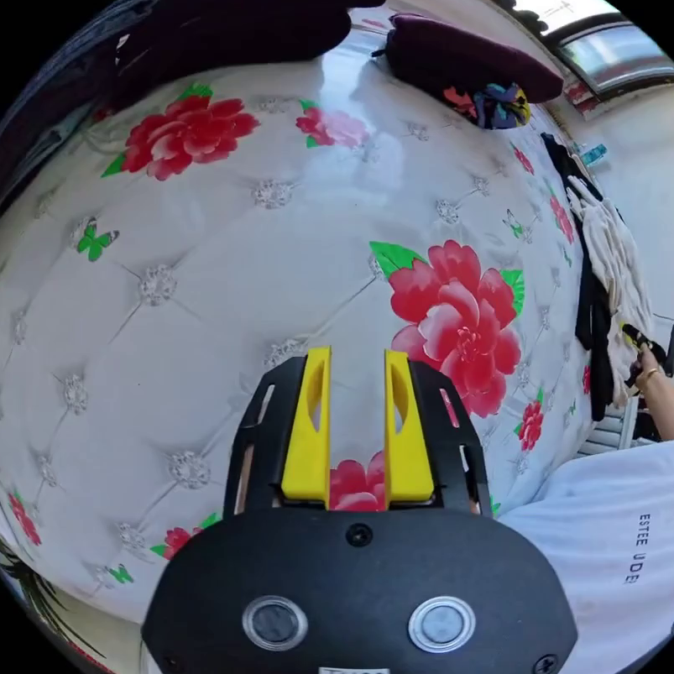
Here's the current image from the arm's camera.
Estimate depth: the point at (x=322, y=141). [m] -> 0.218
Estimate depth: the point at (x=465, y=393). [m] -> 0.238
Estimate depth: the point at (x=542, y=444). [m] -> 0.283
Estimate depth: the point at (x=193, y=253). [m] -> 0.178
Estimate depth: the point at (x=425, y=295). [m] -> 0.235
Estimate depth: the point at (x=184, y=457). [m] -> 0.164
